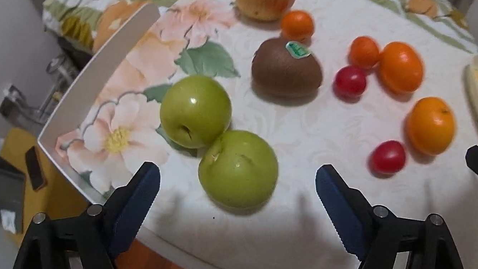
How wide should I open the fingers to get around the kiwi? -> roughly 6.3 cm
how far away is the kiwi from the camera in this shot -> roughly 17.0 cm
